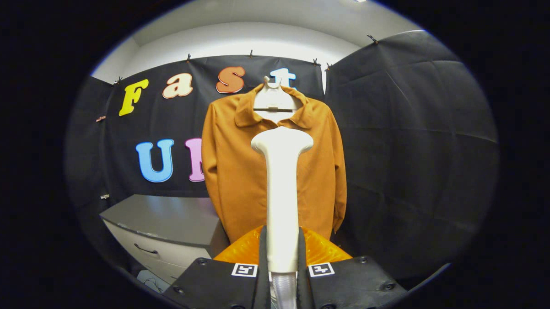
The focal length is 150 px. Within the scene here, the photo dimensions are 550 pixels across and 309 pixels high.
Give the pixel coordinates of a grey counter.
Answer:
[170, 218]

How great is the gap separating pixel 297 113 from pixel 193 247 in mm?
511

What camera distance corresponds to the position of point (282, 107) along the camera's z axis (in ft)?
1.489

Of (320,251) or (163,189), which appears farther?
(163,189)

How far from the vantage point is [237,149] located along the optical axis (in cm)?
42.7

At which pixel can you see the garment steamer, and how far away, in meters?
(282,194), 0.131 meters

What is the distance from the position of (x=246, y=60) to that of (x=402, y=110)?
3.730 feet

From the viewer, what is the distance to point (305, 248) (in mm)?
87

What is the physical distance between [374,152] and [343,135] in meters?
0.311

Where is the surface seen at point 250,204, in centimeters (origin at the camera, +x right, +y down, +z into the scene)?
(-7.7, 17.2, 42.6)

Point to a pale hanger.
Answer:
[274, 99]

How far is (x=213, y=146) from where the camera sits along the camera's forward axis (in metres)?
0.427

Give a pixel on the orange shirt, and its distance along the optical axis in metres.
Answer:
[234, 175], 0.421 metres

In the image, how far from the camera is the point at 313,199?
0.454 meters

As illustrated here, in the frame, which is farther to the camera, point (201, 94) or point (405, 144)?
point (201, 94)

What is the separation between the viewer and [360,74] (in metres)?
0.762

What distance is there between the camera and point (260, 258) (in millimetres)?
75

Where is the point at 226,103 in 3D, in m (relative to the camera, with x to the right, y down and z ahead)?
(-0.158, -0.191, 0.440)

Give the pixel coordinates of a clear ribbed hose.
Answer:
[284, 294]

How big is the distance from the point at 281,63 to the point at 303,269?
1358mm

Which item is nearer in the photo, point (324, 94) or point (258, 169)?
point (258, 169)

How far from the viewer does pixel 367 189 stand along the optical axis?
2.483 ft

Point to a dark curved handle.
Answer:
[145, 249]
